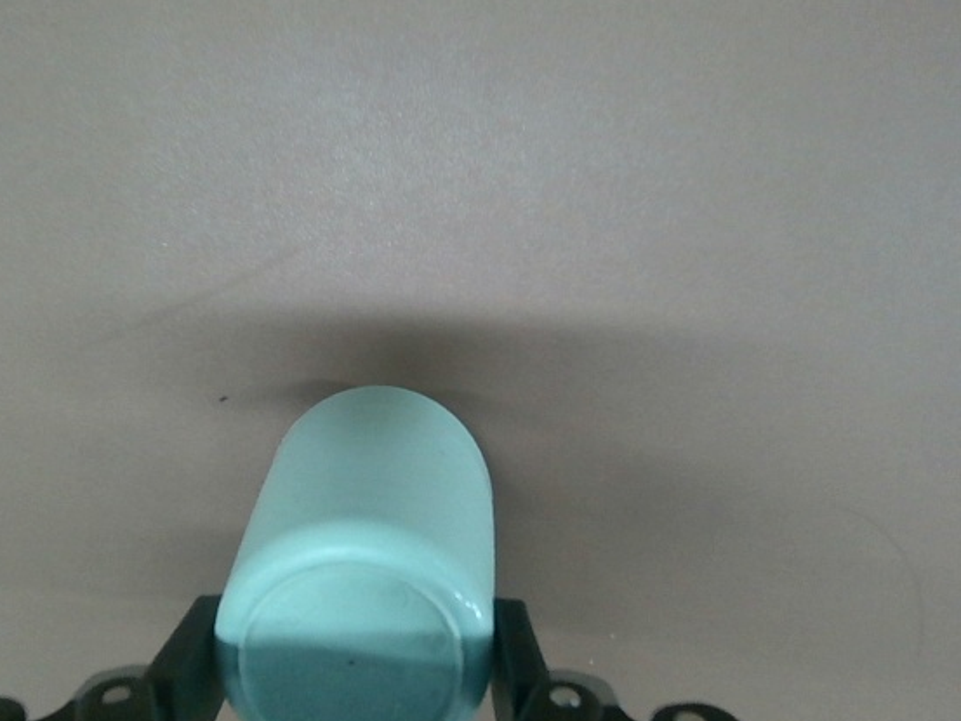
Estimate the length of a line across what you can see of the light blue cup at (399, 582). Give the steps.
True span ≈ 5.3 cm
Endpoints: (229, 578), (492, 585)
Apparent span = √((492 − 229)² + (585 − 578)²) = 263 px
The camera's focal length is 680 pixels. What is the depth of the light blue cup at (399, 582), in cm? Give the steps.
Depth = focal length × true span ÷ apparent span = 680 × 5.3 ÷ 263 = 13.7 cm
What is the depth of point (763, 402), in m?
0.214
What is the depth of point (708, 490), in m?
0.220
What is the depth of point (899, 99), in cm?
19.6
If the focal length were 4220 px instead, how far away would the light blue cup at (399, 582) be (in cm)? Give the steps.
Depth = focal length × true span ÷ apparent span = 4220 × 5.3 ÷ 263 = 85.0 cm
